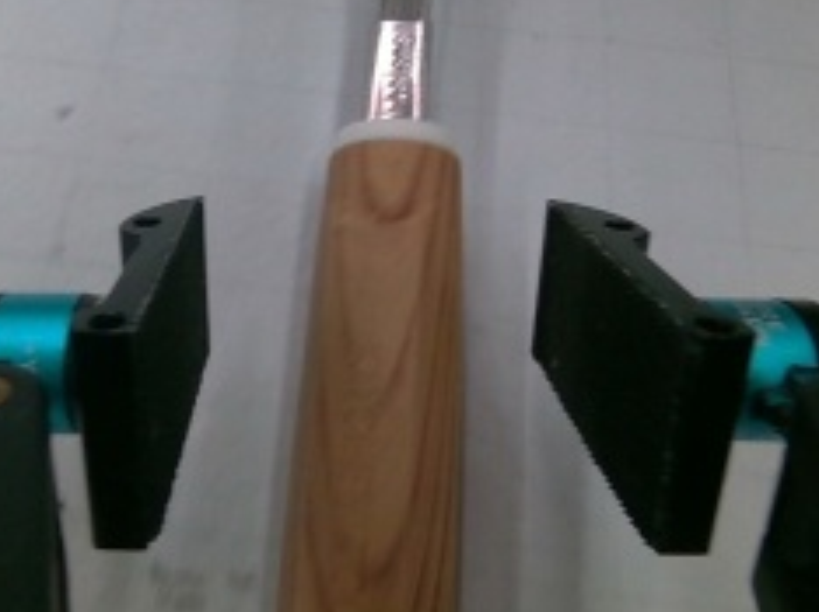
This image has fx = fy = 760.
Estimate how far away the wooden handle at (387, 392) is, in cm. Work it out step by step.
Real span ≈ 2.1 cm
Endpoints: (302, 390), (459, 394)
Span in pixels = √((459 - 302)² + (394 - 390)²) = 157 px
Depth = focal length × real span / span in pixels = 760 × 2.1 / 157 = 10.2 cm
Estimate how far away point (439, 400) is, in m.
0.10
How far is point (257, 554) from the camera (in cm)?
11.2
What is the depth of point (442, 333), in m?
0.10
